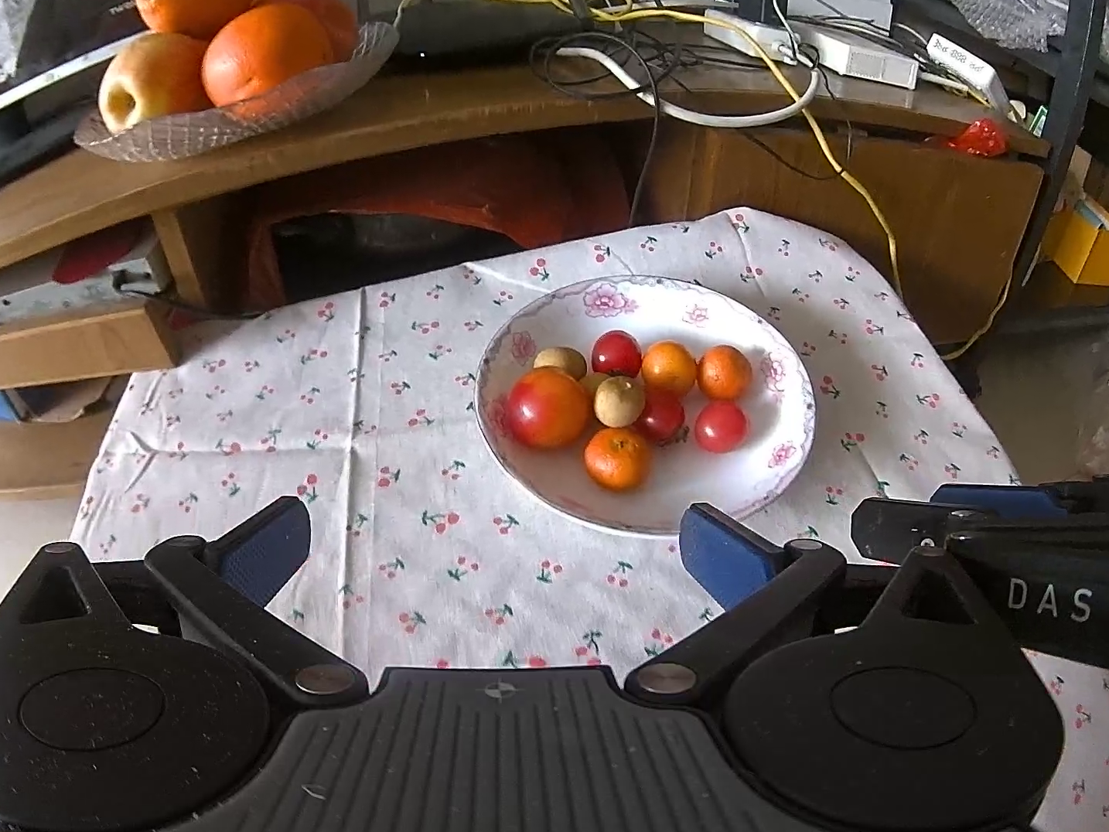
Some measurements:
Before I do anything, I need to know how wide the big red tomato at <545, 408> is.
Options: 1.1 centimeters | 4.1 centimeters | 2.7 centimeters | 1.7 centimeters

4.1 centimeters

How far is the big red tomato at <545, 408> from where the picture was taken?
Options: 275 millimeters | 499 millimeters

275 millimeters

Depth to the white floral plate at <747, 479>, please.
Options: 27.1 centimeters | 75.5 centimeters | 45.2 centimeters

27.1 centimeters

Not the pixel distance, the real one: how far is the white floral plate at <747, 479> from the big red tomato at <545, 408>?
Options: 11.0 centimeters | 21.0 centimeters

11.0 centimeters

